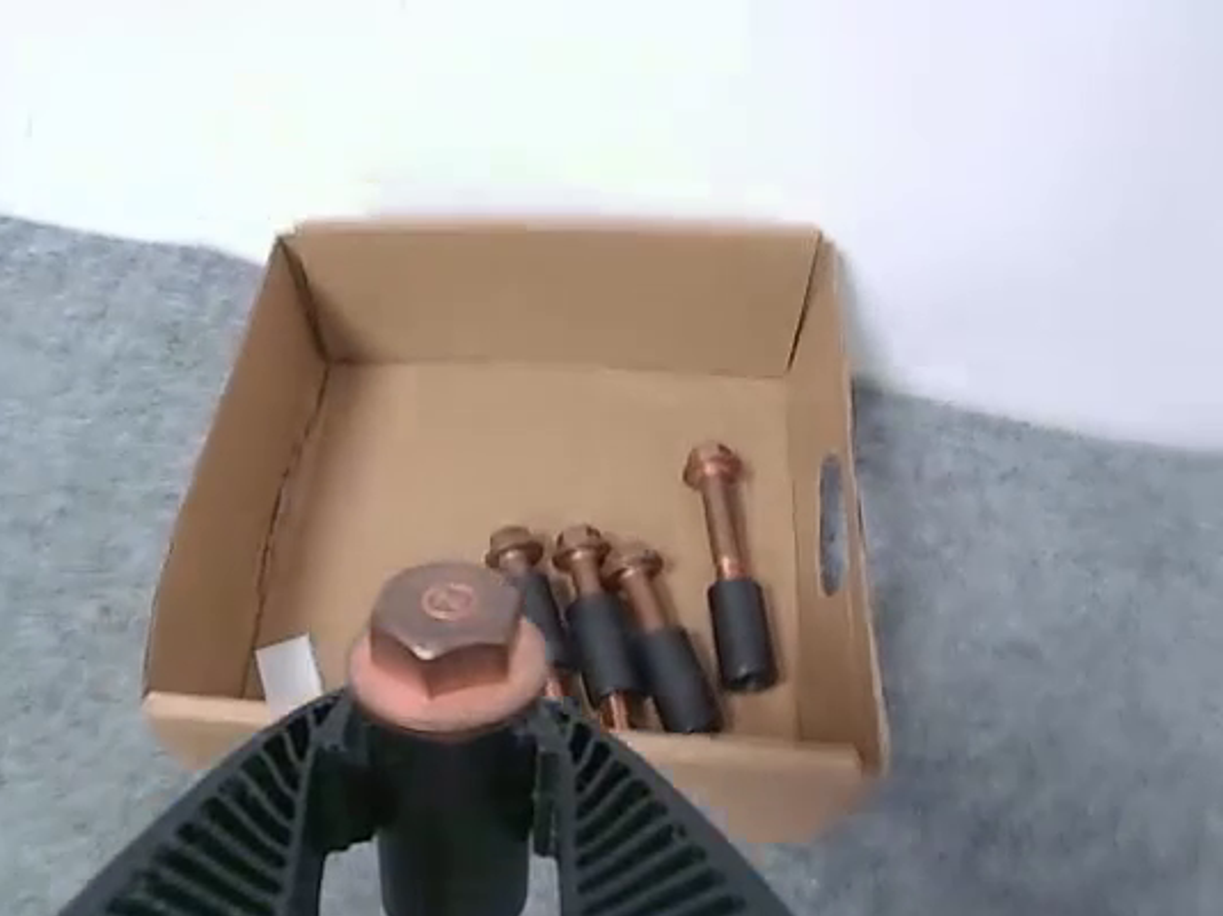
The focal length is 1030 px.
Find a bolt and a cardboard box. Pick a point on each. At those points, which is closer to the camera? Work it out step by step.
Bolt: at (711, 470), depth ~ 36.1 cm
Cardboard box: at (440, 383), depth ~ 40.7 cm
Depths: 36.1 < 40.7
Closer to the camera: bolt
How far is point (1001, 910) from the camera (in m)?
0.30
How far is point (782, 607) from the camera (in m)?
0.35
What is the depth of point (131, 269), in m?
0.45
